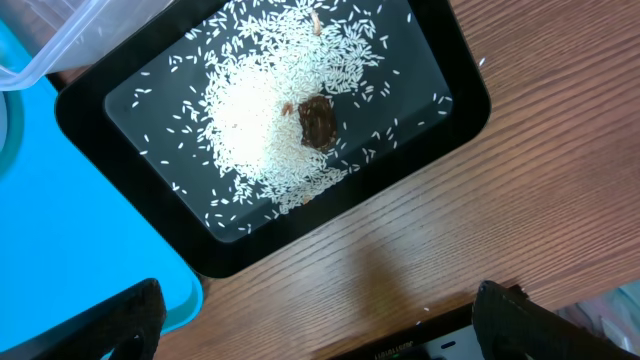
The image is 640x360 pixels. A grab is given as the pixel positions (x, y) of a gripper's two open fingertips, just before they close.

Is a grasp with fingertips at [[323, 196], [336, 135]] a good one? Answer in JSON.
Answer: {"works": false, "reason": "finger_hits_object"}

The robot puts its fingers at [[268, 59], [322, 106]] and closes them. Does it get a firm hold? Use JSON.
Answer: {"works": false, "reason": "finger_hits_object"}

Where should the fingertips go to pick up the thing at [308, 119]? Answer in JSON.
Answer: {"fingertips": [[290, 102], [340, 145]]}

